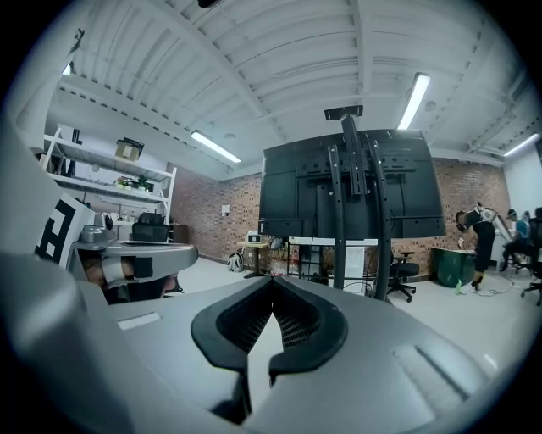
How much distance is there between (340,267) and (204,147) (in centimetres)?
325.7

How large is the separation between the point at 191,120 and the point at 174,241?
154.42 inches

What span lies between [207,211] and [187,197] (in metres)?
1.554

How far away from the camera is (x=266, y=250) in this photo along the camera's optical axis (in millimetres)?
2812

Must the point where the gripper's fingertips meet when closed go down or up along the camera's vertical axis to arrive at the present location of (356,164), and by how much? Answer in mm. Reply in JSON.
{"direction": "up", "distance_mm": 311}

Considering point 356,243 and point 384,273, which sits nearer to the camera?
point 384,273

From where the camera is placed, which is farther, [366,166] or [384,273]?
[366,166]

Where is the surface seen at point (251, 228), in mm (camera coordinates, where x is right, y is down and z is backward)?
(-515, 319, -3036)

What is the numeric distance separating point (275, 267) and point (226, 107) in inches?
110.71

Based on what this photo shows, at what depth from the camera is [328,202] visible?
65.9cm

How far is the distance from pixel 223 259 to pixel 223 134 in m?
3.083

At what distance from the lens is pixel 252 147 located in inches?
104.82

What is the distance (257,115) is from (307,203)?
1728 millimetres

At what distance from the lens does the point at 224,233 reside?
3.399 metres

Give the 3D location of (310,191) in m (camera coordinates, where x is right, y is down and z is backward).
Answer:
(0.223, -0.145, -0.742)

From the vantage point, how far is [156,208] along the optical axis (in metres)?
2.397

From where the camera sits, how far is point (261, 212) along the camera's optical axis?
893 mm

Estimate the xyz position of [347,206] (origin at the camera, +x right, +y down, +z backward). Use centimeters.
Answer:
(38.6, -4.6, -60.6)

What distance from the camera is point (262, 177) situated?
36.29 inches

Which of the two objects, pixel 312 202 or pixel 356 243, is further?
pixel 356 243

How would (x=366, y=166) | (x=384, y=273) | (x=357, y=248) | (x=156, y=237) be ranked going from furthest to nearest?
(x=357, y=248), (x=156, y=237), (x=366, y=166), (x=384, y=273)

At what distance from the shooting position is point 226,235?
336.1 centimetres

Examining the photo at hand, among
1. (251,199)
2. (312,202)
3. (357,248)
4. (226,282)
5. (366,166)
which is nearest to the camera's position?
(366,166)

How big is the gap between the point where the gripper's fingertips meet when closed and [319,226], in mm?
622

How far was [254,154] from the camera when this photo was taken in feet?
9.813

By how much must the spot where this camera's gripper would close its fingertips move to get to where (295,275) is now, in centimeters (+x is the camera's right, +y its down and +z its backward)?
(32.0, 80.4, -160.6)

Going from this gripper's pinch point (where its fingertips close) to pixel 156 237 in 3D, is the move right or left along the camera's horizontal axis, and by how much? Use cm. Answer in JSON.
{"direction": "left", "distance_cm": 152.2}
